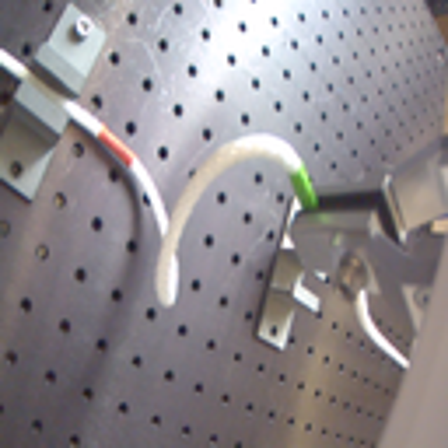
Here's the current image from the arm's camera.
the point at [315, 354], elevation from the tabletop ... 0.0cm
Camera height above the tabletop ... 21.5cm
